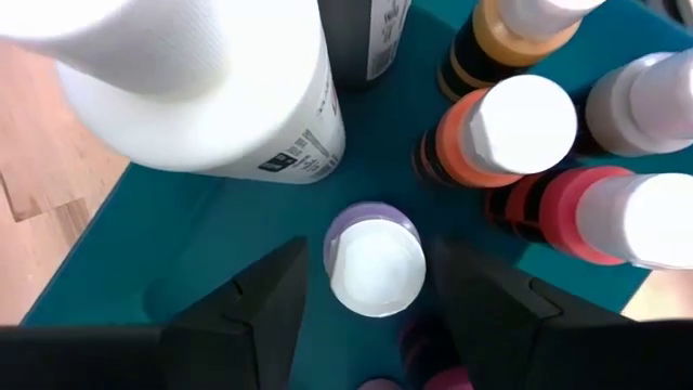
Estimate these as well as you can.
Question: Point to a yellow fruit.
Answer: I can't spot any yellow fruit.

